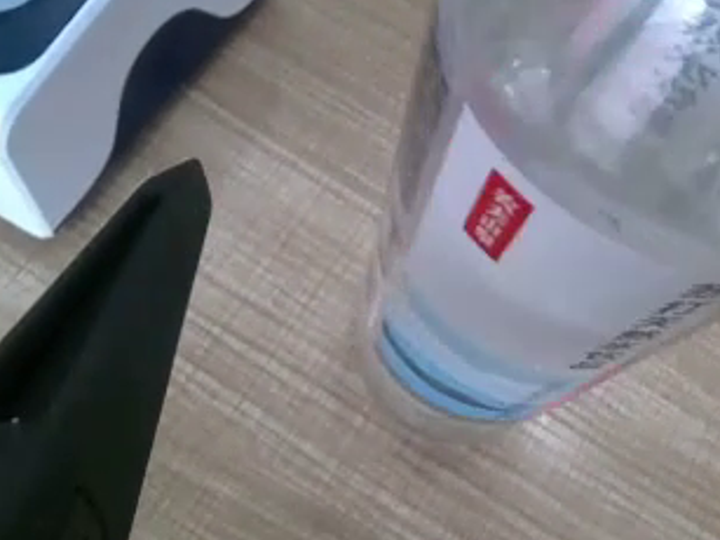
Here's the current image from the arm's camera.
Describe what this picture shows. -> A clear plastic container with a pale label and a small red logo stands on a light wood-grain surface, with a dark pointed gripper finger at the left and part of a white and dark object in the upper left corner.
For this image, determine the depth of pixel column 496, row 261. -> Approximately 0.099 m
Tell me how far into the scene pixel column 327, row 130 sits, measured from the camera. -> Approximately 0.239 m
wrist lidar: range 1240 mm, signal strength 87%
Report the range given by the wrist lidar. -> 1240 mm
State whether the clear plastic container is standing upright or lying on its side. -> Standing upright
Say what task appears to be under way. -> The gripper seems to be approaching the clear container, perhaps to grasp it.
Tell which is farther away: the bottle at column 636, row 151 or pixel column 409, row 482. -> Pixel column 409, row 482
